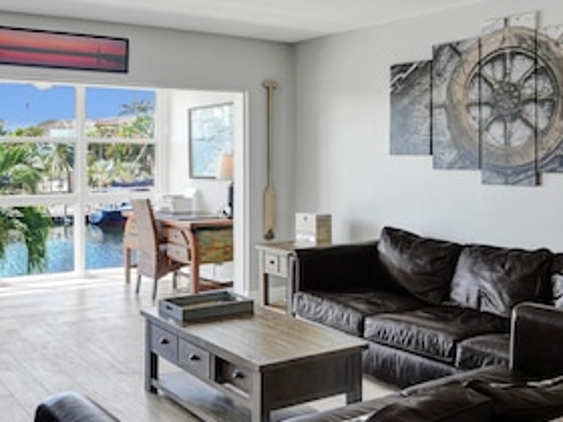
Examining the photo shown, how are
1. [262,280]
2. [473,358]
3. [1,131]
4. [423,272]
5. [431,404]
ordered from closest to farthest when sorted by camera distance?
[431,404], [473,358], [423,272], [262,280], [1,131]

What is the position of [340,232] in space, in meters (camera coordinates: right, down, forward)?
(0.48, 0.17, 6.05)

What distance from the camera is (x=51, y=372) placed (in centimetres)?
411

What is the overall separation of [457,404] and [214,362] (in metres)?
1.94

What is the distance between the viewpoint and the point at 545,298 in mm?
4198

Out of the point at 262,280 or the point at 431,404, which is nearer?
the point at 431,404

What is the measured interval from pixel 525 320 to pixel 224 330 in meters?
1.40

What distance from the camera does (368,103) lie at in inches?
225

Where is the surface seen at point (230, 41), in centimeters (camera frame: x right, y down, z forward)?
(-46, -149, 601)

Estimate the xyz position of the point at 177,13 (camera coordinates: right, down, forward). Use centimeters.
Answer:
(-76, -146, 500)

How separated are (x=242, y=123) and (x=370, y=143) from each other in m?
1.22

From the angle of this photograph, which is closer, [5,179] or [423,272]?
[423,272]

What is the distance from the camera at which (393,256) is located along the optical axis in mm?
4982

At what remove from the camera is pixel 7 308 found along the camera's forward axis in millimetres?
5743

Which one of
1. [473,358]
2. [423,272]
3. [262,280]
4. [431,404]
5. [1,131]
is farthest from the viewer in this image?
[1,131]

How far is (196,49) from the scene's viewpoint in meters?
5.79

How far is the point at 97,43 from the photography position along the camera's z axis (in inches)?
206

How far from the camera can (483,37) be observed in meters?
4.82

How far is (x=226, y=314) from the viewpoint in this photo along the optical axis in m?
3.82

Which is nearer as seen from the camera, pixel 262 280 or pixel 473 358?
pixel 473 358

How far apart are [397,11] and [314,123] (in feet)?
4.79

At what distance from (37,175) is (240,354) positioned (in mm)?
4623

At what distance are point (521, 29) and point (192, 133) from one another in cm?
397
